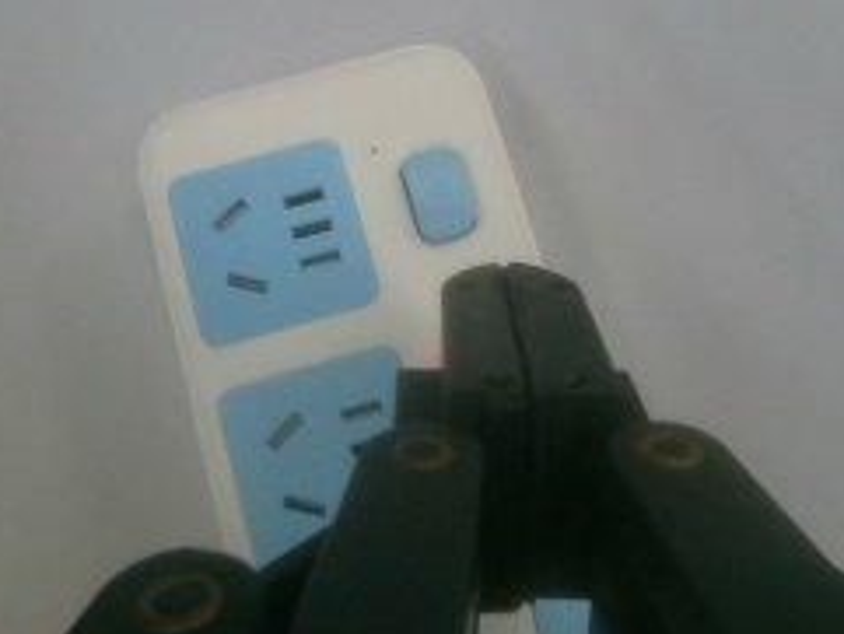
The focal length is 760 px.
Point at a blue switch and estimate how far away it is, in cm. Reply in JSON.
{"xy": [436, 173], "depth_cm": 15.0}
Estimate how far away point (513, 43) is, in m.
0.19
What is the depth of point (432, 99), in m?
0.15
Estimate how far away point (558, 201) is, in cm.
18.1
